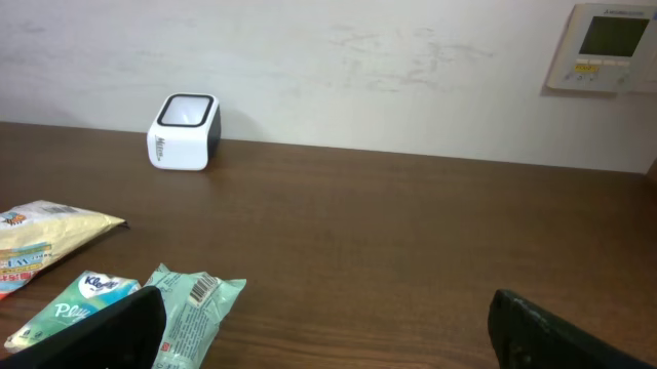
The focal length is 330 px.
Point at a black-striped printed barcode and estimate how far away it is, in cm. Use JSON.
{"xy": [206, 283], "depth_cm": 27.0}
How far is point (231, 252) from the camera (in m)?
0.365
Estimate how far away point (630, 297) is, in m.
0.343
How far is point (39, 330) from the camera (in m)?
0.235
